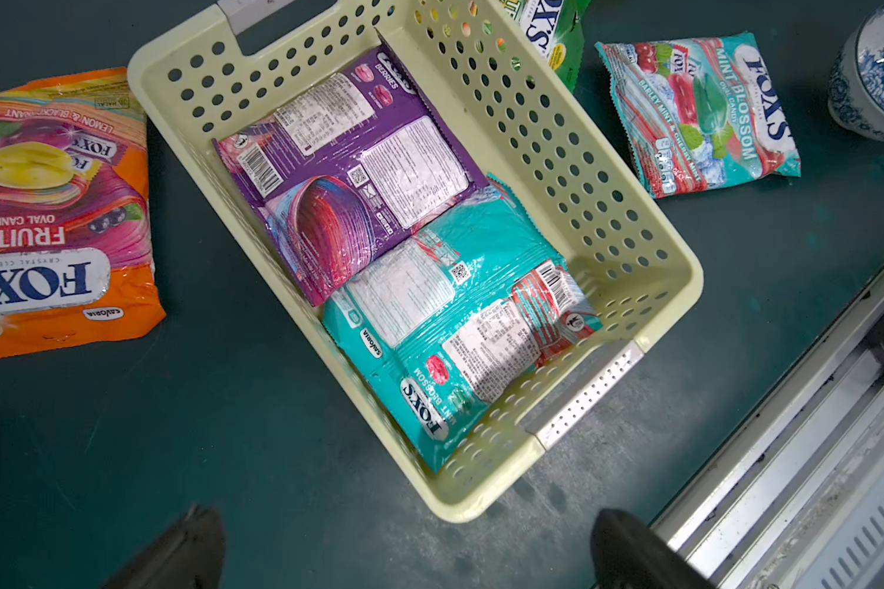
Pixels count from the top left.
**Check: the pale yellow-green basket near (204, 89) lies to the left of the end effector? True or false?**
True.

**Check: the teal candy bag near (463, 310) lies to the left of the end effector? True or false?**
False.

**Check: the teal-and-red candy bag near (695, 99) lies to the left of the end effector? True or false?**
False.

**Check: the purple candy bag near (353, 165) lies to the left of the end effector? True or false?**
True.

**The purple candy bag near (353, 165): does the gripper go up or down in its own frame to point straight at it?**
Move the gripper up.

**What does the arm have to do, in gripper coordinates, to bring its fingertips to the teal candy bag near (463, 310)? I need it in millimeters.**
Shift 37 millimeters right, 34 millimeters down and 175 millimeters forward.

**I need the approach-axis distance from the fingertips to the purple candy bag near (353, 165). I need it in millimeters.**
Still 226 millimeters.

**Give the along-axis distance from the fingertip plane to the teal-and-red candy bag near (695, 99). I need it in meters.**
Close to 0.303 meters.

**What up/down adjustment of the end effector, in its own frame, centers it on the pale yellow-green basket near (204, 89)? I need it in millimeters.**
You'd move 90 millimeters up.

